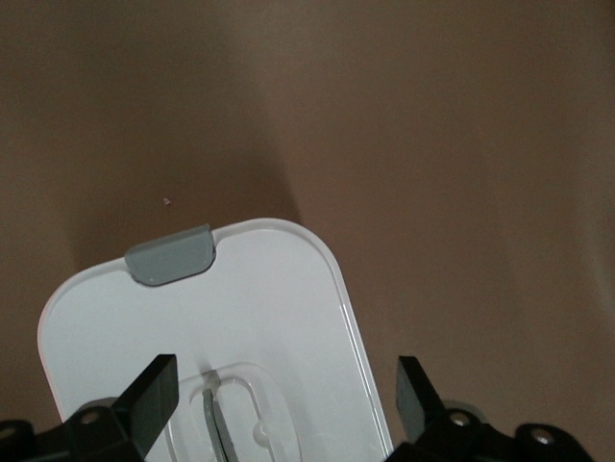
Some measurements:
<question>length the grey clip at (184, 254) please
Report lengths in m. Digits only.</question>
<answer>0.063</answer>
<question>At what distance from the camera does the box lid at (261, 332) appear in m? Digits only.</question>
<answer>0.283</answer>
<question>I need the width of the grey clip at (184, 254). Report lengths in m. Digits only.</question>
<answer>0.032</answer>
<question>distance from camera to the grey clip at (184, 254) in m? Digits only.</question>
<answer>0.270</answer>
